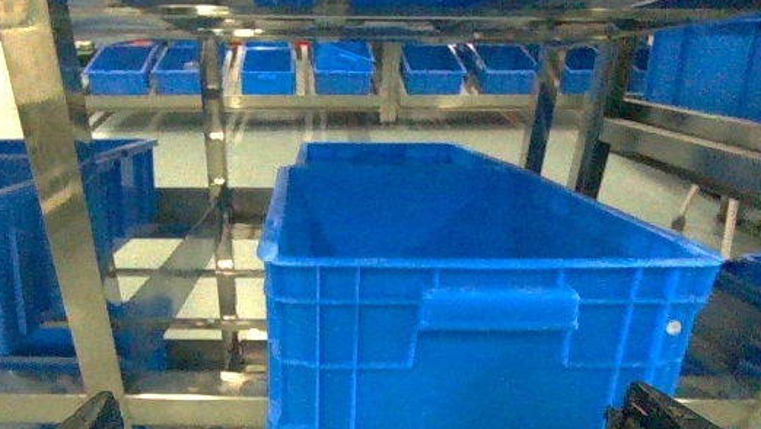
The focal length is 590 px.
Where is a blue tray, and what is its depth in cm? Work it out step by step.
Position in the image: (512, 321)
Endpoints: (269, 309), (707, 294)
Size in the image = sqrt((707 - 269)^2 + (309 - 294)^2) = 438 px
Real size: about 30.9 cm
Distance from the camera = focal length * real size / size in the image = 590 * 30.9 / 438 = 41.6 cm
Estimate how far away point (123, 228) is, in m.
1.03
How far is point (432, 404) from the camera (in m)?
0.43
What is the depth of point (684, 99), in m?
1.08
